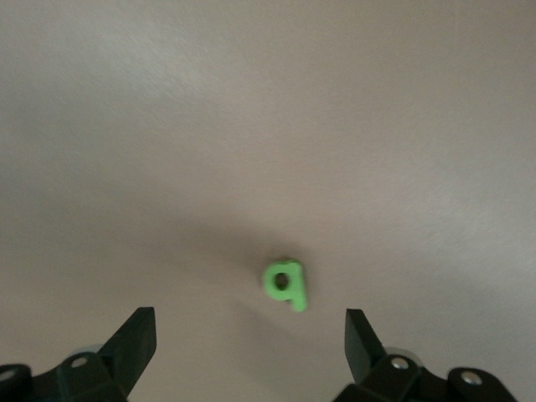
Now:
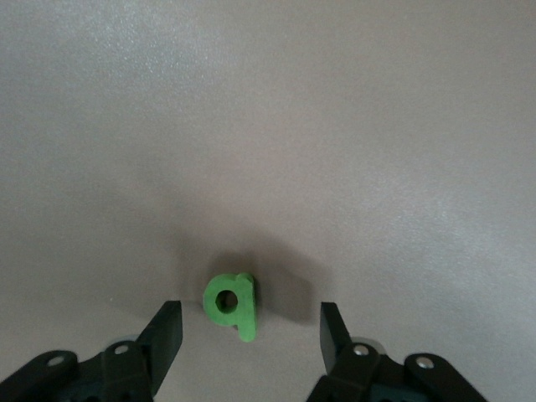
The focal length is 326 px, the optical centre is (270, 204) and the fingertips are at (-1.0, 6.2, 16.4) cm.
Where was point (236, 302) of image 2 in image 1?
[289, 281]
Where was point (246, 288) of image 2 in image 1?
[297, 270]
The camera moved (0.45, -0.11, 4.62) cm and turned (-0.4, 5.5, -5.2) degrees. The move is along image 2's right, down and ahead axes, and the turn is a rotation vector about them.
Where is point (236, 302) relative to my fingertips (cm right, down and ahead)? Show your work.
Match in image 1: (289, 281)
Lens distortion: small
Without the rotation = (289, 281) rotated by (0.4, -5.5, 5.2) degrees = (251, 279)
Parallax in y = 279 - 302 = -23 px
Pixels from centre = 279 - 204 = 75 px
Depth = (focal length * move down - pixels from centre * move ahead) / parallax = (326 * (-0.11) - 75 * 4.62) / (-23) = (-35.86 - 346.5) / (-23) = -382.36 / (-23) = 16.6 cm
Right of the camera = (x - centre x) * depth / focal length = (236 - 270) * 16.6 / 326 = -1.7 cm
Down from the camera = (y - centre y) * depth / focal length = (302 - 204) * 16.6 / 326 = 5.0 cm
Offset = (right, down, depth) - fingertips = (-1.7, 5.0, 16.6) - (-1.0, 6.2, 16.4) = (-0.7, -1.2, 0.2) cm
Would closing now pinch that exact spot? maybe
